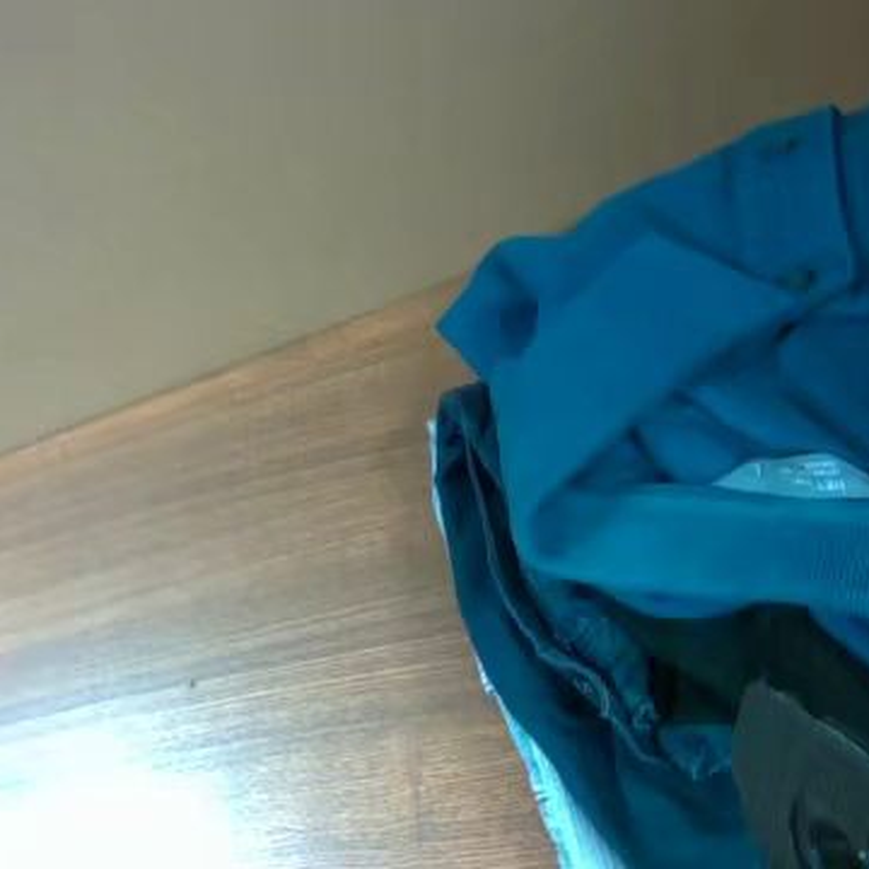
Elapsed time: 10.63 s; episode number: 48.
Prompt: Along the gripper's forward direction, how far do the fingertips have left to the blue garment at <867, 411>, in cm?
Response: 13.9 cm

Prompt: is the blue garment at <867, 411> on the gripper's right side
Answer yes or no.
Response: yes

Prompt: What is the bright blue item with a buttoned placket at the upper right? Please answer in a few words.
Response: A blue shirt

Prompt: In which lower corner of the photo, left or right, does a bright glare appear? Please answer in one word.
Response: Left

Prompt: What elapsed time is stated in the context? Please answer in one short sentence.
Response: The stated elapsed time is 10.63 s.

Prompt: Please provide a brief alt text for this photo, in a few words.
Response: Blue clothes piled on a wood-grain surface

